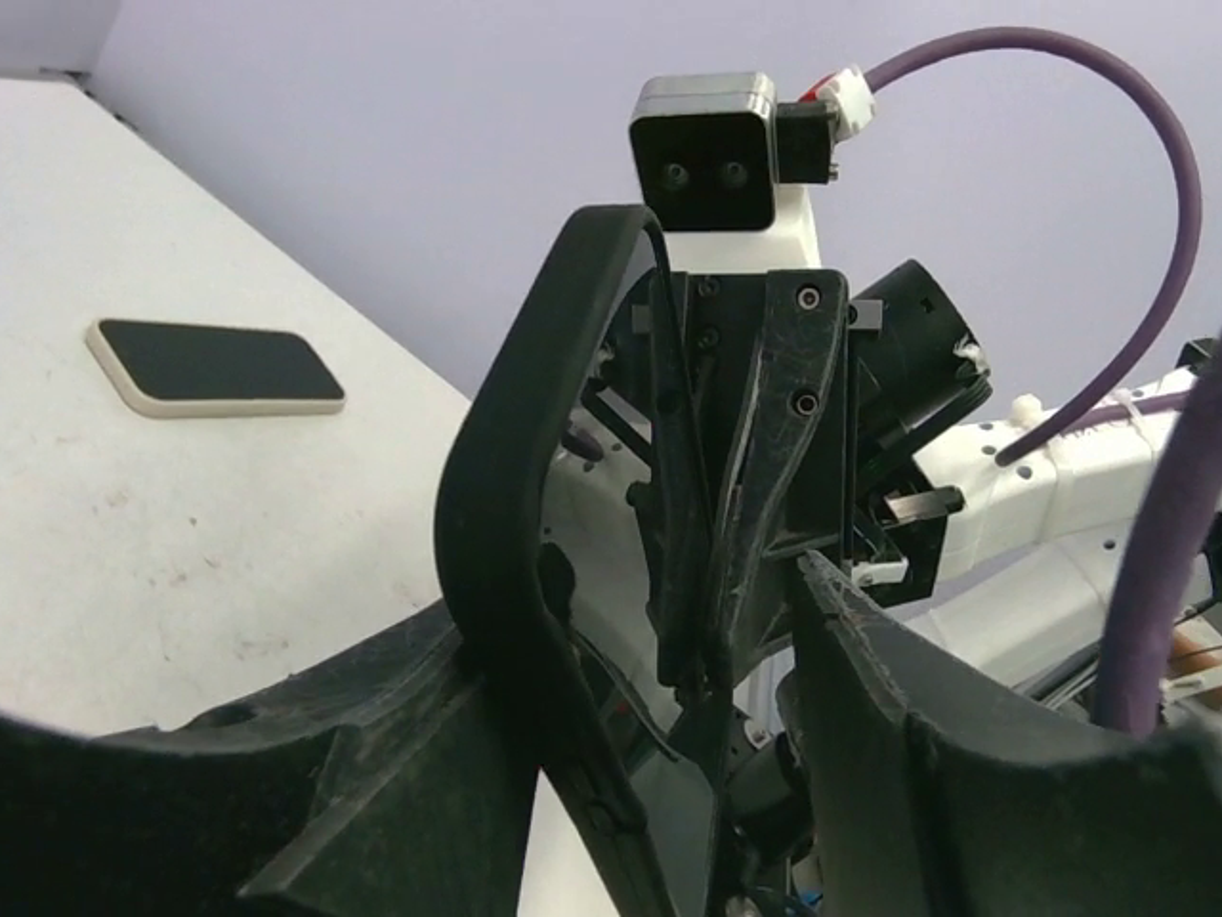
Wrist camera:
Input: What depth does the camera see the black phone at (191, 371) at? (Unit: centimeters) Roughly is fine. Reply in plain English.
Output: The estimated depth of the black phone at (191, 371) from the camera is 51 cm.
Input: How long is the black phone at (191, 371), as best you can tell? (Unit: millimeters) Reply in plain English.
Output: Judging from the image, the black phone at (191, 371) is about 150 mm long.
